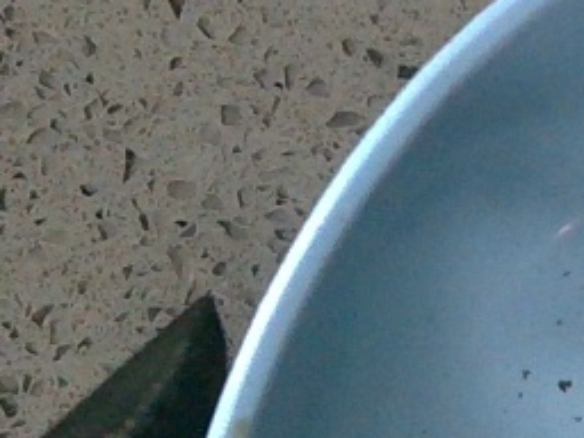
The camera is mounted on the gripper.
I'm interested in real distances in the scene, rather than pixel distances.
Prompt: how far apart the spot at pixel (69, 7) and the spot at pixel (500, 74)
Response: 6.8 centimetres

Prompt: Find the distance between the spot at pixel (500, 74) and the camera.
Response: 7.3 centimetres

Prompt: Camera-to-spot at pixel (534, 3) range?
Response: 6.5 centimetres

Prompt: Need depth of the spot at pixel (110, 265) from the camera.
Response: 12.0 centimetres

Prompt: How far from the camera would you say the spot at pixel (555, 329) is?
Response: 11.9 centimetres

Prompt: Would the spot at pixel (131, 151) be more than 5.2 centimetres from the camera in this shot?
Response: yep

Prompt: Tell me how far into the scene the spot at pixel (69, 7) sits, measured from the camera.
Response: 12.1 centimetres

